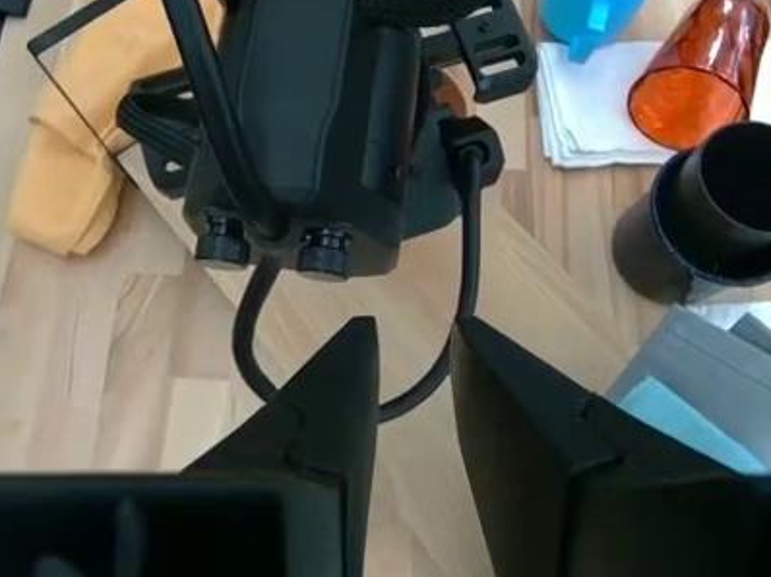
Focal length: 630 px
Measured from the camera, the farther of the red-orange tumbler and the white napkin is the white napkin.
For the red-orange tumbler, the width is three inches.
